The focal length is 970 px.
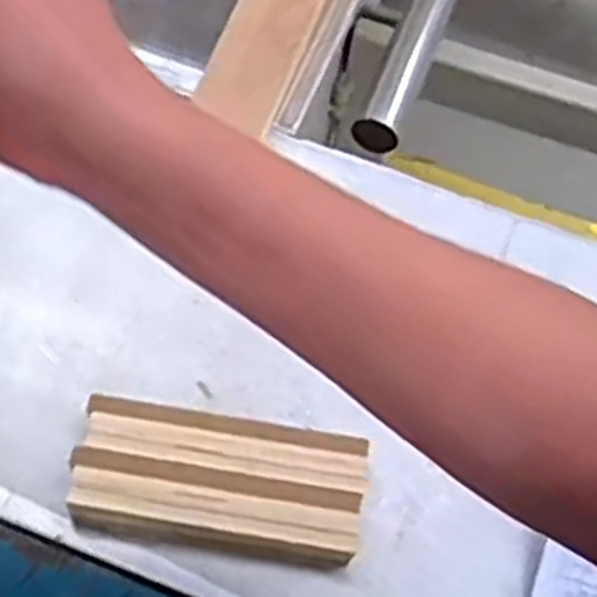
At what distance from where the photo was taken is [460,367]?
13.76 inches

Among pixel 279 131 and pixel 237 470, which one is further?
pixel 279 131

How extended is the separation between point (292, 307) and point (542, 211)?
4.736ft

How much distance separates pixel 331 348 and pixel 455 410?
51 mm

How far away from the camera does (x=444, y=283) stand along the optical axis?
34.8 centimetres

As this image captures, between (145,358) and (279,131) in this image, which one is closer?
(145,358)

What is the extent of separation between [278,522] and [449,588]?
0.118 metres

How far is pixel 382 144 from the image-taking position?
2.808ft

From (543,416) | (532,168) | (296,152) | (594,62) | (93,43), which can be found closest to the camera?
(93,43)

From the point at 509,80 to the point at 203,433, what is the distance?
0.714 m

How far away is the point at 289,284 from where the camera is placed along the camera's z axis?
341 millimetres

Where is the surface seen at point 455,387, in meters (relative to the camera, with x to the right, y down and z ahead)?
(0.057, 0.032, 0.353)

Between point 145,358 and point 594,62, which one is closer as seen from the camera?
point 145,358

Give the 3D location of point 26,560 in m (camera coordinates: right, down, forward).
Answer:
(-0.176, 0.170, 0.629)

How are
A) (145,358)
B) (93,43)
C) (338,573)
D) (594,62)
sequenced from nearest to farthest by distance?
1. (93,43)
2. (338,573)
3. (145,358)
4. (594,62)

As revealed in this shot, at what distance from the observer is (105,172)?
322mm

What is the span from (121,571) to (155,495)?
0.056 m

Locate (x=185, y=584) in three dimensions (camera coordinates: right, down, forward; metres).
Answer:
(-0.073, 0.183, 0.623)

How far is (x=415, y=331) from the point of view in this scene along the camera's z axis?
346mm

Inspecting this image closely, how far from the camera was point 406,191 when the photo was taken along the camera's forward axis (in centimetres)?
78.0

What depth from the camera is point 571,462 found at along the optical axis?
355 millimetres

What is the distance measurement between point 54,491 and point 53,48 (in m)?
0.414

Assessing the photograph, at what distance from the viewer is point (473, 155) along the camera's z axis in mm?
1711
